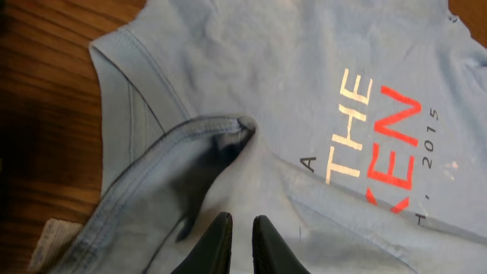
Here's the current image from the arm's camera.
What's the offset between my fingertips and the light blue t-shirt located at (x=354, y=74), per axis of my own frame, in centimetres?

9.3 centimetres right; 2.8 centimetres up; 13.9 centimetres forward

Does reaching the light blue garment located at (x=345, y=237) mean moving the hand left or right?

Right

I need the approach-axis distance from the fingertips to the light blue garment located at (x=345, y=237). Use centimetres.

Around 7.1 centimetres

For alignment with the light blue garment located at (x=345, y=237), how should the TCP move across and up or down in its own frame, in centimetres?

8.2 centimetres right; 8.6 centimetres down

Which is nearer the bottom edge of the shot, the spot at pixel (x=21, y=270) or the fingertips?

The spot at pixel (x=21, y=270)

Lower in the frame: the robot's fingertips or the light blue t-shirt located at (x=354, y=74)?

The robot's fingertips

